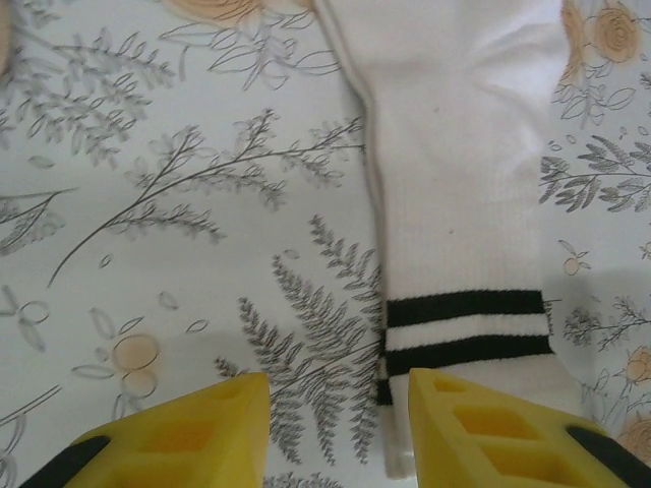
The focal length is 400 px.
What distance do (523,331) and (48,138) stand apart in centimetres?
17.8

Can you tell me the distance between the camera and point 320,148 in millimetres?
142

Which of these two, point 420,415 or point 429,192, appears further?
point 429,192

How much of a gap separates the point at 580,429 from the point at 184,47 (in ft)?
0.472

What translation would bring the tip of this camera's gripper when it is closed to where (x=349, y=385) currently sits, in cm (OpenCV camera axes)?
(0.6, 1.7, 5.1)

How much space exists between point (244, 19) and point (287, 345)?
113 millimetres

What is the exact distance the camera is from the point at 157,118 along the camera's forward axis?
0.125 m

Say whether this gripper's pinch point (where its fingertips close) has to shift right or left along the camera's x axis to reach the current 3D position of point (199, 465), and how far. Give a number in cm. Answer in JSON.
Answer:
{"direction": "left", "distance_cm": 2.1}

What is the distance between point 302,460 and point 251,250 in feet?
0.249

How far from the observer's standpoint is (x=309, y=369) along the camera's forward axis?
0.140 meters

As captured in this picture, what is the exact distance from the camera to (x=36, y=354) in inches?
4.50

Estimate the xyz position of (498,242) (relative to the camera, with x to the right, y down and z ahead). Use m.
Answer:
(0.070, -0.001, 0.162)

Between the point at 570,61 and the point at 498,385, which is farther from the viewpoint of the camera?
the point at 570,61

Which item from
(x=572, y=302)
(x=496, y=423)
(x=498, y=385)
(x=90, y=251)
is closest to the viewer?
(x=496, y=423)

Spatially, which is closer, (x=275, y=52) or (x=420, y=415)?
(x=420, y=415)

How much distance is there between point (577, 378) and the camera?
17.9cm

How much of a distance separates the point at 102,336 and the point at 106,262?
22 millimetres

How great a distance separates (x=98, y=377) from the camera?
119mm

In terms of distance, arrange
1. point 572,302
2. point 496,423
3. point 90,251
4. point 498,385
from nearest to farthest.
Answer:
point 496,423, point 90,251, point 498,385, point 572,302

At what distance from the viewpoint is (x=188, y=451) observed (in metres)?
0.061

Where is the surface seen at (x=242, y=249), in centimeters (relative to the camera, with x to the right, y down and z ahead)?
(-2.9, 0.2, 13.3)

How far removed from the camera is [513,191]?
166mm

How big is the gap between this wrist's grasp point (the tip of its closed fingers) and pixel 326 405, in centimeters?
5.3

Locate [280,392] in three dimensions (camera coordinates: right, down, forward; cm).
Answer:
(-1.7, 5.1, 13.6)

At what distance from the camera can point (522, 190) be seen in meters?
0.167

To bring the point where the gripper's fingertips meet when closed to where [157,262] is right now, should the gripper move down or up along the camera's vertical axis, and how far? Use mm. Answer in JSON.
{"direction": "up", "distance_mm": 29}

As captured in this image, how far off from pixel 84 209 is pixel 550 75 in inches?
7.08
